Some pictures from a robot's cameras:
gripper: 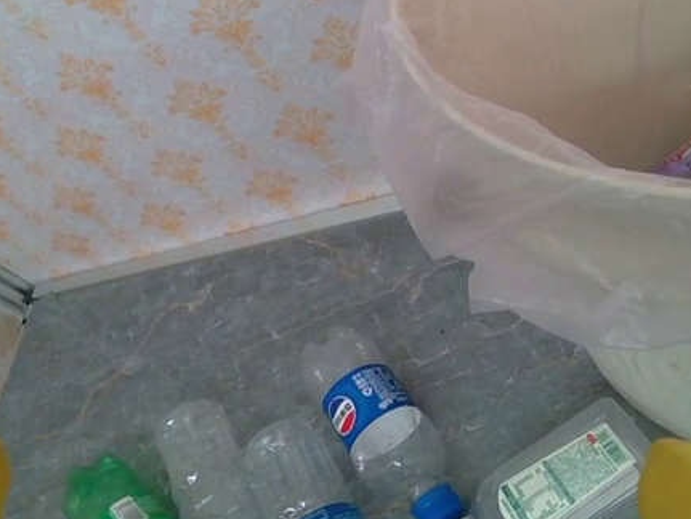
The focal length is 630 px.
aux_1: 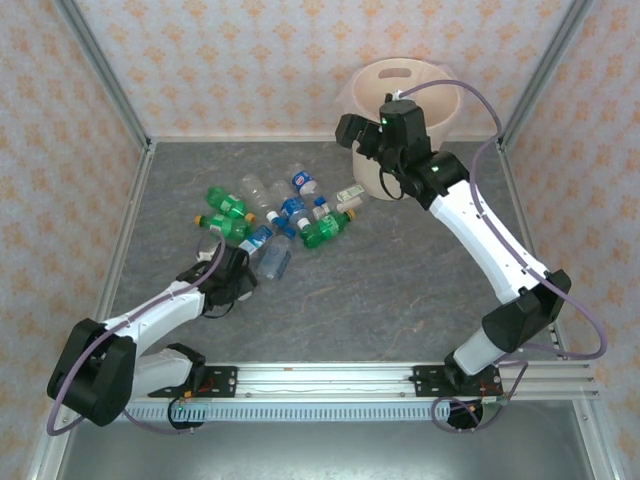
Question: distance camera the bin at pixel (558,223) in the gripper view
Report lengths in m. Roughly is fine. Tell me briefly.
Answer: Roughly 0.18 meters from the viewpoint.

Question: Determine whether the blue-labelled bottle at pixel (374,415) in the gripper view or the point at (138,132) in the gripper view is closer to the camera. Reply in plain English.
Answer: Going with the blue-labelled bottle at pixel (374,415) in the gripper view.

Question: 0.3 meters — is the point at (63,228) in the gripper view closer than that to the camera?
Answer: nope

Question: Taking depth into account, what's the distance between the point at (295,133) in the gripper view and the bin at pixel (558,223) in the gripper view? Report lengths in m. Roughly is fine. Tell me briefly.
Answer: It comes to 0.40 meters.

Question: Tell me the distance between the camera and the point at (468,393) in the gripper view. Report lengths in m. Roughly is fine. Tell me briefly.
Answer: The depth is 0.47 meters.

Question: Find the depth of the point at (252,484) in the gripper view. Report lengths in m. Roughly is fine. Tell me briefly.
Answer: Roughly 0.46 meters from the viewpoint.

